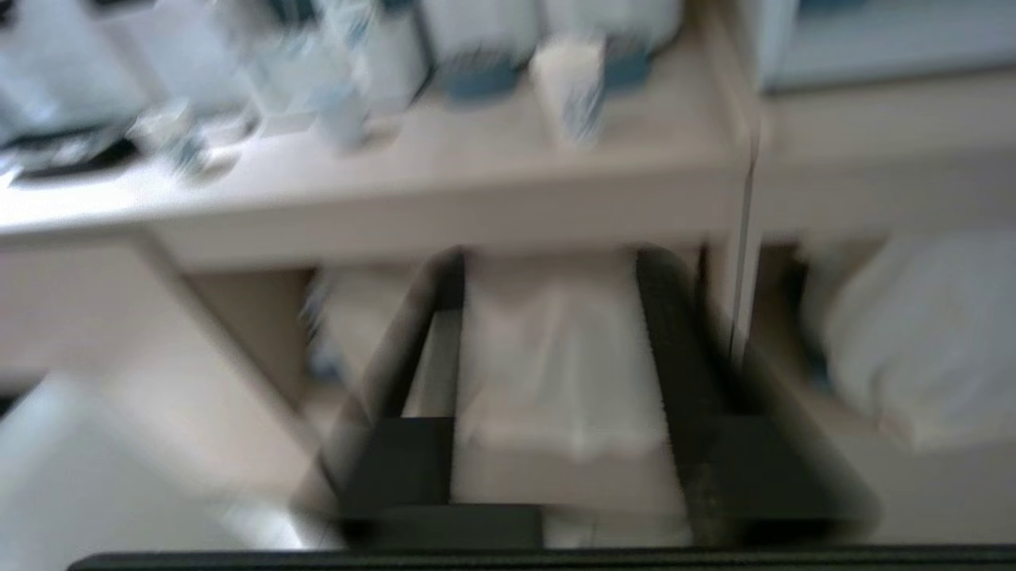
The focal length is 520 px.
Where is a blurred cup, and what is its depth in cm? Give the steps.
Position in the image: (571, 87)
Edge pixels: (534, 86), (603, 90)
Apparent size = sqrt((603 - 534)**2 + (90 - 86)**2) = 69 px
True size ~ 7.3 cm
Distance from the camera = focal length * true size / apparent size = 520 * 7.3 / 69 = 55.0 cm
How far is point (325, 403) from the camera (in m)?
1.040
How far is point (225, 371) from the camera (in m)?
0.936
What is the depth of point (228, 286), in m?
0.895
